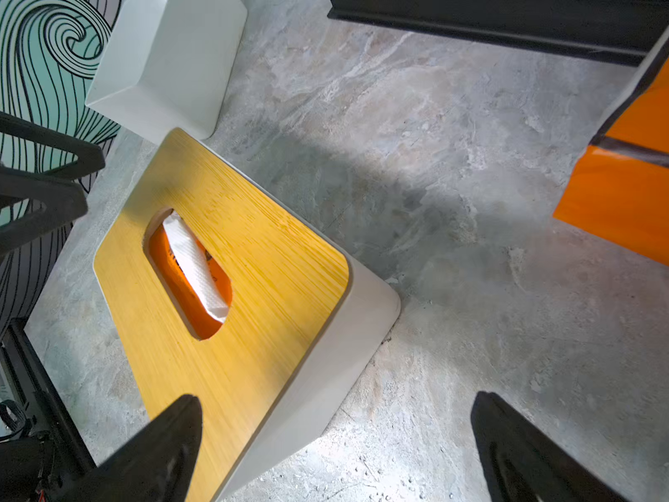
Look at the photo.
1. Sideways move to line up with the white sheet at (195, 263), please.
left by 83 millimetres
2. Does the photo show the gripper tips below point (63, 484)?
no
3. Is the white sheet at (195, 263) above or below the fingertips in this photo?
above
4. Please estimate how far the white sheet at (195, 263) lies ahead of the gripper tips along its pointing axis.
83 millimetres
